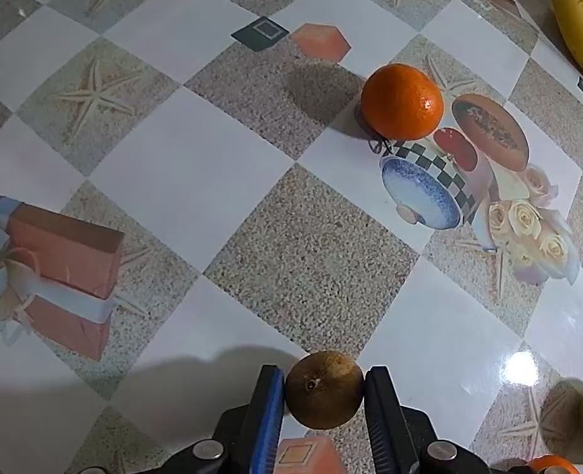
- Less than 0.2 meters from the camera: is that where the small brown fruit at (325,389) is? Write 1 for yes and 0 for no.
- 1
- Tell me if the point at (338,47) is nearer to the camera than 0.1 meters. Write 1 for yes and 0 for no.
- 0
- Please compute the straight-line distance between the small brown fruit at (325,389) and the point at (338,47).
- 0.165 meters
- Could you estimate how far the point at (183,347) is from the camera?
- 0.132 meters
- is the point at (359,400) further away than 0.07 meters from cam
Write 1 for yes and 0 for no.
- 1
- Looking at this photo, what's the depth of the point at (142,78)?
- 0.165 meters
